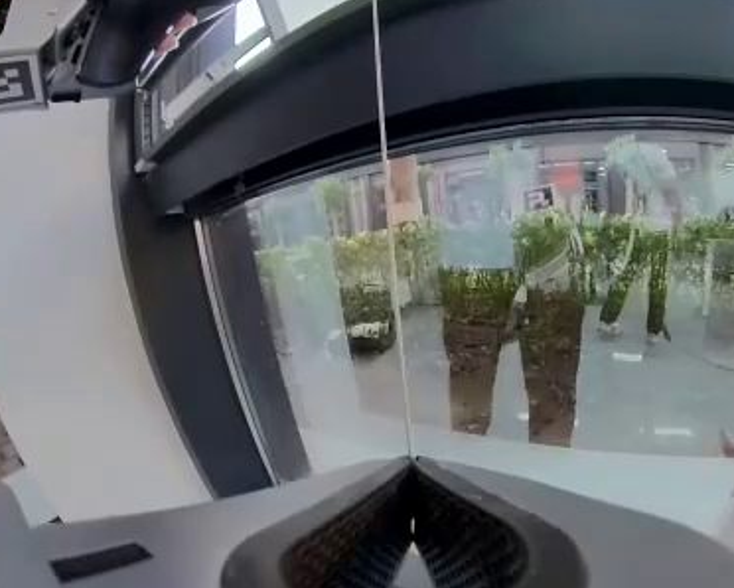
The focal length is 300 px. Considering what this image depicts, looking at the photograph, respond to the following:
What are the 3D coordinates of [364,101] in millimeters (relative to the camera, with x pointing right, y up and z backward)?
(-5, 131, -187)

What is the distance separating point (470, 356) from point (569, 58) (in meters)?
0.30

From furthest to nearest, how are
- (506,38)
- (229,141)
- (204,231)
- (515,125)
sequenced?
(204,231) → (229,141) → (515,125) → (506,38)

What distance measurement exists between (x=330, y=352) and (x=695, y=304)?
456 millimetres

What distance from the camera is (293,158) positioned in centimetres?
27.6

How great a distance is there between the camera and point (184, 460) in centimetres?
46.9

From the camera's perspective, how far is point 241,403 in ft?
1.75

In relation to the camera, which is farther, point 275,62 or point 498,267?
point 498,267

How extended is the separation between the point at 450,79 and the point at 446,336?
0.26 m

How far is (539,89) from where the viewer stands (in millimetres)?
136

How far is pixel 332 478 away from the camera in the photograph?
8.9 centimetres

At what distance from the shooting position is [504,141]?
0.739 ft

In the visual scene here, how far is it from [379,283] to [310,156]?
16.4cm

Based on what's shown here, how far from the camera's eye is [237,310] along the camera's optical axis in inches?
20.21

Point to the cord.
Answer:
(387, 196)

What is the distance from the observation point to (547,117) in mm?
177

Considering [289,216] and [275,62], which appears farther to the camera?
[289,216]

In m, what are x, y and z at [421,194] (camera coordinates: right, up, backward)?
(0.055, 0.105, -0.301)
